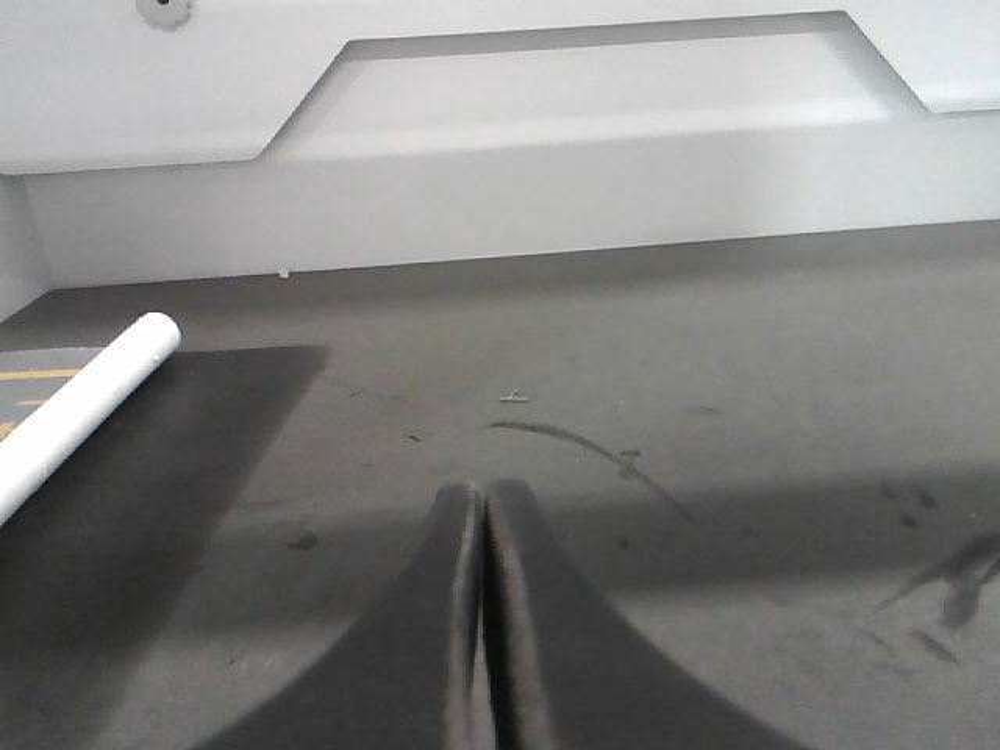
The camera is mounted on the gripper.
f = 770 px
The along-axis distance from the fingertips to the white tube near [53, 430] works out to 314 mm.
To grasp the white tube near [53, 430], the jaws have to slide left.
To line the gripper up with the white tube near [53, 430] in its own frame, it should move 250 mm to the left and 147 mm down.
